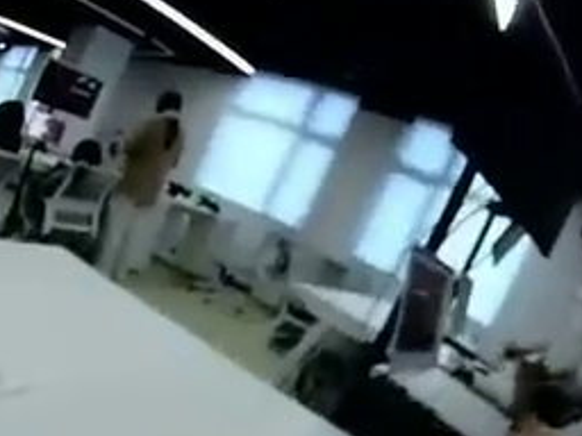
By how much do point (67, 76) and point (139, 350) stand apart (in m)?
3.170

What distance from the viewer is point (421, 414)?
0.752m

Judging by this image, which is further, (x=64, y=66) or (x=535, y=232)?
(x=64, y=66)

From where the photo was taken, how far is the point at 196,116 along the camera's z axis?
5806mm

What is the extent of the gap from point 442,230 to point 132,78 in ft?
20.424

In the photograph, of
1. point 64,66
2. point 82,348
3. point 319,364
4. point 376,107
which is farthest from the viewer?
point 376,107

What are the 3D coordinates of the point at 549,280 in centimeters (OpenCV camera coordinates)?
(235.7, 44.6, 395.4)

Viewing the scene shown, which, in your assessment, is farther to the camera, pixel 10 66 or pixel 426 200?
pixel 10 66

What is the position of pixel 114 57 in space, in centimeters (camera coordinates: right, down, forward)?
(-226.8, -226.2, 594.3)

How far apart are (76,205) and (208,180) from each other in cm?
257.0

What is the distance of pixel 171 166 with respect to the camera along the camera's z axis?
12.044 ft

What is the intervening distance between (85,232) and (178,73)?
3.525m

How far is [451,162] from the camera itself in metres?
4.622

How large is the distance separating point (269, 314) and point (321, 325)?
2.406 m

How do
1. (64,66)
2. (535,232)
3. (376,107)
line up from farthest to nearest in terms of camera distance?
1. (376,107)
2. (64,66)
3. (535,232)

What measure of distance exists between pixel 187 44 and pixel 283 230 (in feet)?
9.375

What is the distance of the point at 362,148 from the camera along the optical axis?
196.29 inches

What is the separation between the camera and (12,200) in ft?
10.354

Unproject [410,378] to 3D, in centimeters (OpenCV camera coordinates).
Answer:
(23.3, 30.0, 87.1)

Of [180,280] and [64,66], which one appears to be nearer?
[64,66]

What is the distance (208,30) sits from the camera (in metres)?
4.775

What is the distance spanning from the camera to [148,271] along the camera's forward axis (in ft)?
14.248

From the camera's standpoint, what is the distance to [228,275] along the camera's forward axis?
486.9 centimetres
